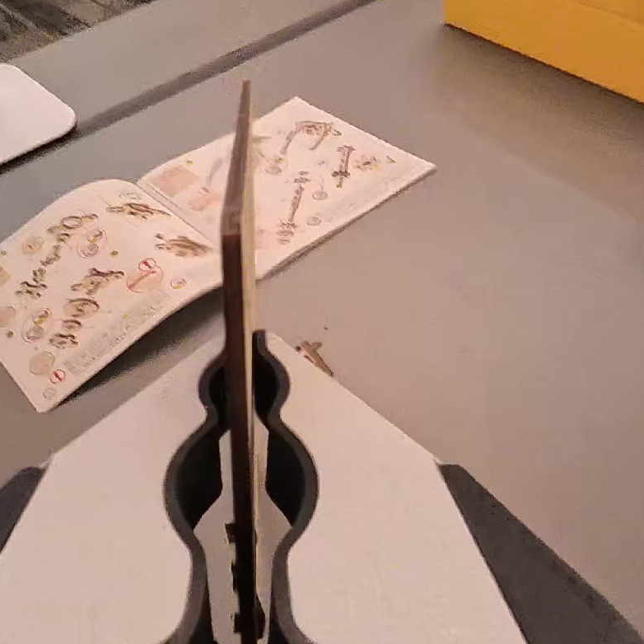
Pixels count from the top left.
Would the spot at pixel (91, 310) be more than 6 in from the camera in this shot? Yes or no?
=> yes
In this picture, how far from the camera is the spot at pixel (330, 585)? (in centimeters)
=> Close to 7.5 cm.
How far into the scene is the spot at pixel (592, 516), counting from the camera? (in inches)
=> The camera is 11.4 in from the spot at pixel (592, 516).
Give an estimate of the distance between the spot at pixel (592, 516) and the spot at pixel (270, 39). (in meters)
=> They're about 0.503 m apart.
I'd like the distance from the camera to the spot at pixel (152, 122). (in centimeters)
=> About 53.7 cm.
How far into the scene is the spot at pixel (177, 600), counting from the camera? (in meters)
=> Looks like 0.071 m.
